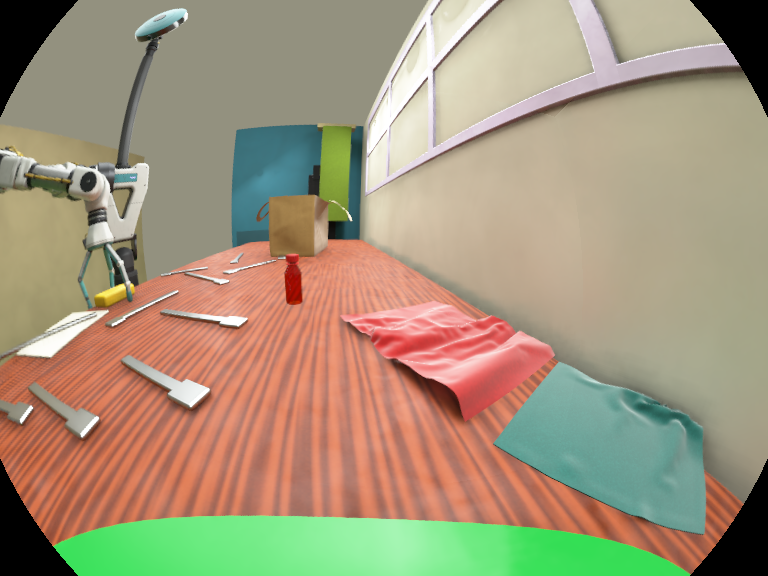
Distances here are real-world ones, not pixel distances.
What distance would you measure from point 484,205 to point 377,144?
1331 mm

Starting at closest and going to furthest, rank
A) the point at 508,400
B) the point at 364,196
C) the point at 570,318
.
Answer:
the point at 508,400
the point at 570,318
the point at 364,196

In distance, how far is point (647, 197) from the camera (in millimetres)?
154

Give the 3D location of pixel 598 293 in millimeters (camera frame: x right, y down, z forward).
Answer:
(270, 7, 238)

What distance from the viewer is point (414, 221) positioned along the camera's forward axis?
2.978 ft

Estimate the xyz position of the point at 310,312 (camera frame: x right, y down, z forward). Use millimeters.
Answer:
(-124, 41, 414)

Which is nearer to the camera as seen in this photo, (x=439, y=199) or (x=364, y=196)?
(x=439, y=199)

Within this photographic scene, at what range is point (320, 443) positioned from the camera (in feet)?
0.514

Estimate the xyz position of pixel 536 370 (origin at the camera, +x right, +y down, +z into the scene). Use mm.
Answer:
(178, 96, 248)

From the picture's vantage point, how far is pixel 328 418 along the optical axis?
0.603 ft

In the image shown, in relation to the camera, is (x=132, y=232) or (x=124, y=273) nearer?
(x=124, y=273)

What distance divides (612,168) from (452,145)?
44.5 centimetres

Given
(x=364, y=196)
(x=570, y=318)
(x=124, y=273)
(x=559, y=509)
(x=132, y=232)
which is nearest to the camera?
(x=559, y=509)

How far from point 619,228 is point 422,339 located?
0.287 m

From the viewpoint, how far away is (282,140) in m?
2.016

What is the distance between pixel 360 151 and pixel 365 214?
73.9 centimetres

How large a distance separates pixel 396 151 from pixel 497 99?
0.788 metres

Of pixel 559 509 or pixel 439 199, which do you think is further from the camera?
pixel 439 199

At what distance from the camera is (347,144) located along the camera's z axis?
1.924 m

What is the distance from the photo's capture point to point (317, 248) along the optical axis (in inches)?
42.84

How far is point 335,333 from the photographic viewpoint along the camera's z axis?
0.342 m

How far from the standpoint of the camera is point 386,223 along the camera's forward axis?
4.380 ft

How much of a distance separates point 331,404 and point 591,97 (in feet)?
1.569
